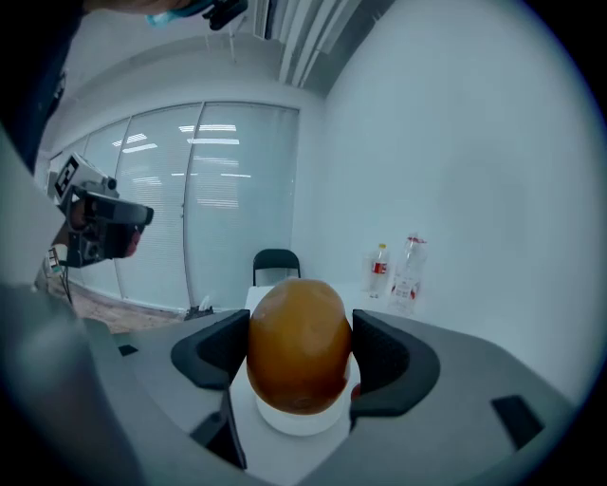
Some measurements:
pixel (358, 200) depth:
0.8 m
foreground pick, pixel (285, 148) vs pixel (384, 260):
pixel (384, 260)
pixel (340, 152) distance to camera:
1.0 m
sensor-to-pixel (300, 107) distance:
1.4 m
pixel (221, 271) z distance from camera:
1.4 m
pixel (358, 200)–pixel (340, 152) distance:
0.5 m
